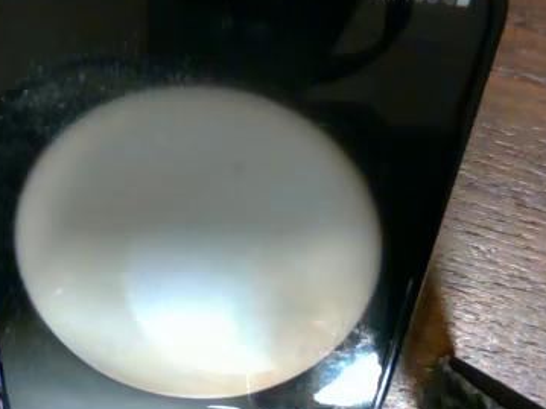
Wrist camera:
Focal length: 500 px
Does aligning the hand with the phone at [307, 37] involve moving right? (Y/N)
Y

